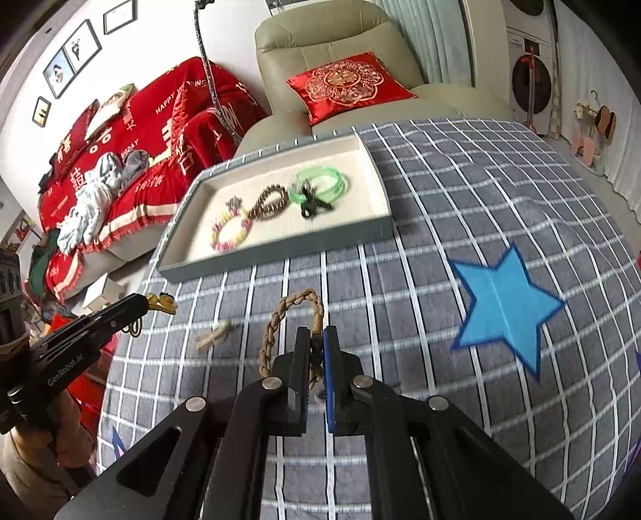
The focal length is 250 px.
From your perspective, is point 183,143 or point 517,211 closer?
point 517,211

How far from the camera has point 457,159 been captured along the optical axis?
0.934 feet

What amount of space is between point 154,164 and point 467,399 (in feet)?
5.397

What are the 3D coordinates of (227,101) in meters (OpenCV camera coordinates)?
(-0.444, -0.888, 0.987)

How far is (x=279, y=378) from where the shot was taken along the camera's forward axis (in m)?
0.079

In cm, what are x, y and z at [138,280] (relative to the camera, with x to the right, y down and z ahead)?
(-114.8, 4.5, 131.5)

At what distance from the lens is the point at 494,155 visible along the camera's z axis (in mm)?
274

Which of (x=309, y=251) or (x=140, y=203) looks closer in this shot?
(x=309, y=251)

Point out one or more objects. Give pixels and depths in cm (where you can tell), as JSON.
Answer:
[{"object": "grey checked tablecloth", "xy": [421, 280], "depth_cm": 20.3}, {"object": "braided brown rope bracelet", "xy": [278, 317]}, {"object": "beige hair clip", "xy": [214, 338], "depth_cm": 22.7}]

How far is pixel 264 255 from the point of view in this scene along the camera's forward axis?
0.828 ft

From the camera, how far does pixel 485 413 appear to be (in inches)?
4.87

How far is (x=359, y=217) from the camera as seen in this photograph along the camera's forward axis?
0.266m

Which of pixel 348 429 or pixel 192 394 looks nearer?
pixel 348 429

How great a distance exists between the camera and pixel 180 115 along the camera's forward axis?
796 millimetres

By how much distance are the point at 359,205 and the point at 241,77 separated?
153.7 centimetres

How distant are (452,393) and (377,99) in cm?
89.9

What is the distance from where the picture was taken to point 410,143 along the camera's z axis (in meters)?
0.336

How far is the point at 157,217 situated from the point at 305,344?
116.4 cm
